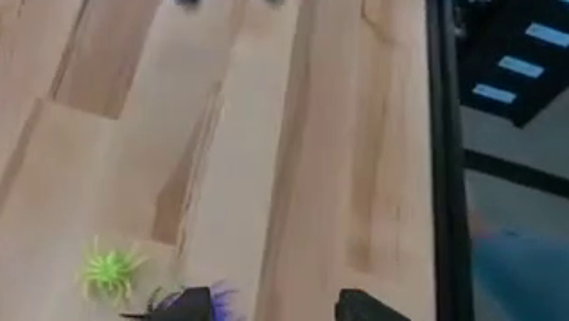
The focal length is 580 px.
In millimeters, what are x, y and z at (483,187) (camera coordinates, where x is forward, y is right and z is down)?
(1616, 529, 76)

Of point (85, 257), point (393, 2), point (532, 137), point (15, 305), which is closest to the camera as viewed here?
point (15, 305)

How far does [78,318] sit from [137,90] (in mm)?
135

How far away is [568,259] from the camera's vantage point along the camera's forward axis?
0.71 meters

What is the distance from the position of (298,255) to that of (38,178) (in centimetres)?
13.5

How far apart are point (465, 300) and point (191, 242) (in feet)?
0.49

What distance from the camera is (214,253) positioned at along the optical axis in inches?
11.09

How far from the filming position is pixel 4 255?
247 millimetres

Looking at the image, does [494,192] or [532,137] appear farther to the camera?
[532,137]

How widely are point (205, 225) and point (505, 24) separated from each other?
1.425 ft

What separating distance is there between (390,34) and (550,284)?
418 millimetres

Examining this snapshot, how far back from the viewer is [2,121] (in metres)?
0.28

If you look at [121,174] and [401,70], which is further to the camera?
[401,70]

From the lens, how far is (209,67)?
1.151 feet

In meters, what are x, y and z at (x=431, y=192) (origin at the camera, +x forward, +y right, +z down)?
(0.351, 0.085, 0.020)

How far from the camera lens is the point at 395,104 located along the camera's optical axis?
0.38 m

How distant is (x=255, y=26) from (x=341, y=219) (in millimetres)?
144

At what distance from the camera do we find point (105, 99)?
0.31 m

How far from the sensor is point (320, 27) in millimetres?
403

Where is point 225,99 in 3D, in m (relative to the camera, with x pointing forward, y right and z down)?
(0.340, -0.035, -0.035)

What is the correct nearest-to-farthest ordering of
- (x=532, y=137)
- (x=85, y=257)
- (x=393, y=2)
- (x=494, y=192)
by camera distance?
(x=85, y=257) < (x=393, y=2) < (x=494, y=192) < (x=532, y=137)

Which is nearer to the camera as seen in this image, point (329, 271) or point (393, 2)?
point (329, 271)

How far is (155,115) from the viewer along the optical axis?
31.8 centimetres
